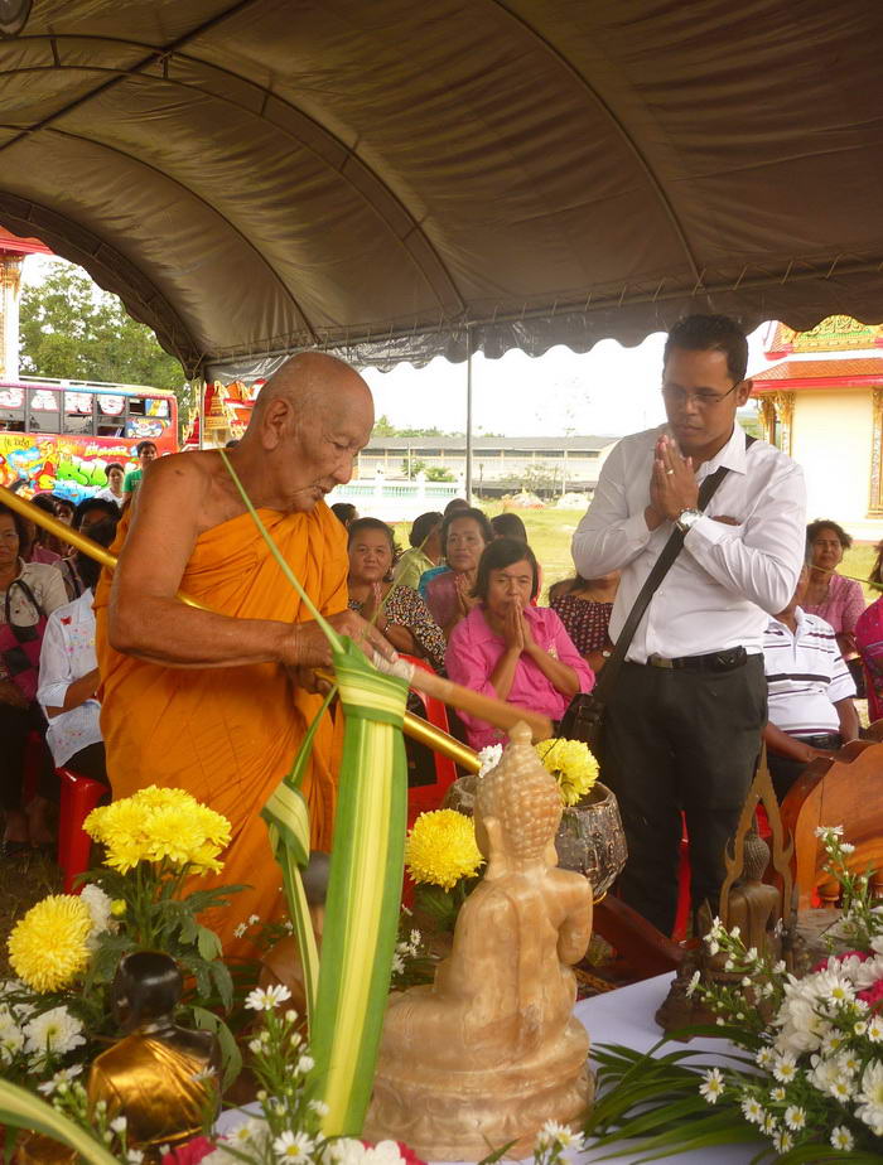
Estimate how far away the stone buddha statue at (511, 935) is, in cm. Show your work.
Edges: (528, 728), (448, 1160)
True size ≈ 38.8 cm
Size in the image = √((528 - 448)² + (1160 - 728)²) = 439 px
Focal length ≈ 1060 px
Depth = focal length × true size / size in the image = 1060 × 38.8 / 439 = 93.7 cm
